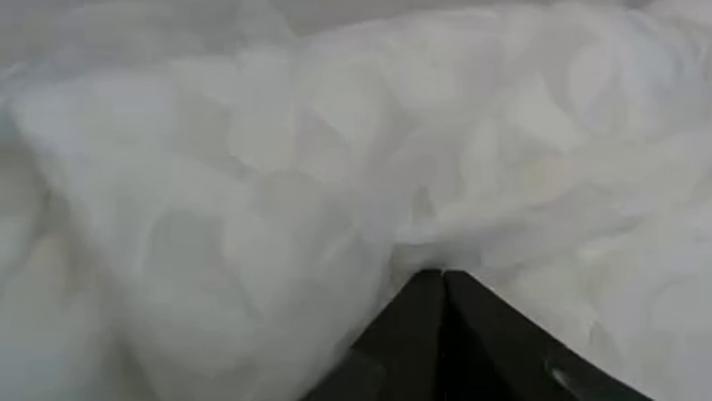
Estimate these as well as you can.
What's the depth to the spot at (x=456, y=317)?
~8.6cm.
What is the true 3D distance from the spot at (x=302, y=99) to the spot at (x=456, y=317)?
~5.6cm.
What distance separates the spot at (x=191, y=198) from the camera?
~10.9cm.
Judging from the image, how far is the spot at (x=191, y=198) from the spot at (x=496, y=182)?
~6.3cm.
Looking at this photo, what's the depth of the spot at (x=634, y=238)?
~13.6cm.
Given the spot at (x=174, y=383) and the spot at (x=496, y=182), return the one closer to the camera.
The spot at (x=174, y=383).
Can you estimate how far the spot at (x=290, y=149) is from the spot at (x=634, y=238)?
~8.3cm.
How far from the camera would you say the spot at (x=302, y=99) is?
~11.9cm.
